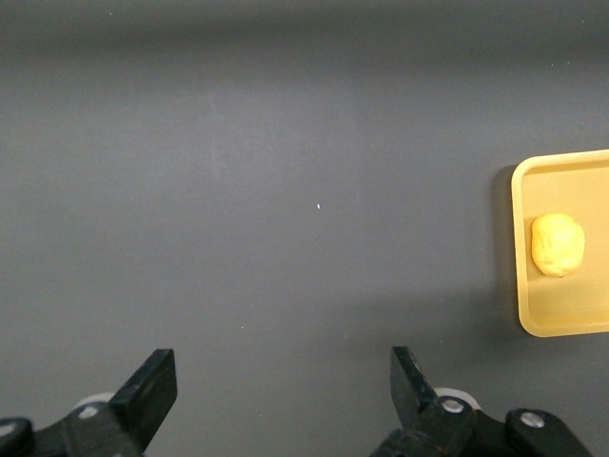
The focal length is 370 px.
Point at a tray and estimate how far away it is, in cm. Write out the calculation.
Position in the image: (561, 183)
Edge pixels: (560, 154), (560, 335)
Size in pixels = 335 - 154 = 181 px
Real size ~ 26.3 cm
Depth = focal length * real size / size in pixels = 370 * 26.3 / 181 = 53.8 cm
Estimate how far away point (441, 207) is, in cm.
55.6
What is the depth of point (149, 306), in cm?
57.3
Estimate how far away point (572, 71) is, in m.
0.541
